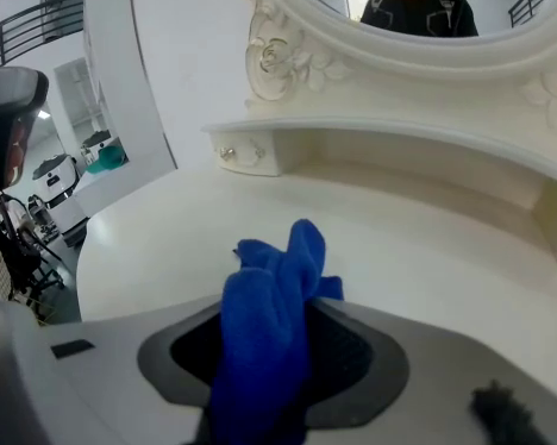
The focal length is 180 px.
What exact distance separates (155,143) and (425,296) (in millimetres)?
1211

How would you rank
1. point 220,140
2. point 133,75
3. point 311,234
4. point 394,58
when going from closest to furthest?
1. point 311,234
2. point 394,58
3. point 220,140
4. point 133,75

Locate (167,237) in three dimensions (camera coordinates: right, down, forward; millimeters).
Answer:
(-133, 20, 195)

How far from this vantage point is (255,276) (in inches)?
3.29

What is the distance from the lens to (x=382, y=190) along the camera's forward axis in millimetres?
204

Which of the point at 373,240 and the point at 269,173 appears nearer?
the point at 373,240

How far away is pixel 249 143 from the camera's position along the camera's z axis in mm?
253

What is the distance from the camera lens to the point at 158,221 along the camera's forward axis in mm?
227

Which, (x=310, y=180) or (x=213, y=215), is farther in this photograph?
(x=310, y=180)

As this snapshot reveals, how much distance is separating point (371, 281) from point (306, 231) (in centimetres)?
6.1

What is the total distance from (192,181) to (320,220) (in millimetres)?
267

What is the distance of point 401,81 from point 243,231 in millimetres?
275

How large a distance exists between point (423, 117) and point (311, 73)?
0.599 feet

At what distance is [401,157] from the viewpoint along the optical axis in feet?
0.740

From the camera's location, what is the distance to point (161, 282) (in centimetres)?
14.4

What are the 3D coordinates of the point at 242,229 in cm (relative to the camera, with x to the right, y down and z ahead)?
(-3.8, 0.7, 18.7)

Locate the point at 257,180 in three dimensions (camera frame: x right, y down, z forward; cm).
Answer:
(-3.3, -6.6, 27.5)

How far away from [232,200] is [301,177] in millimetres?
106

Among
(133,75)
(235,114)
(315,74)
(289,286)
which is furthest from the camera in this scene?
(133,75)

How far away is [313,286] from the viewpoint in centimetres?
10.4

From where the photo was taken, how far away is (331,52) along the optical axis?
192 millimetres

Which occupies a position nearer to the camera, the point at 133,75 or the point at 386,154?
the point at 386,154

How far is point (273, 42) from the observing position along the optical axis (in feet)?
0.727
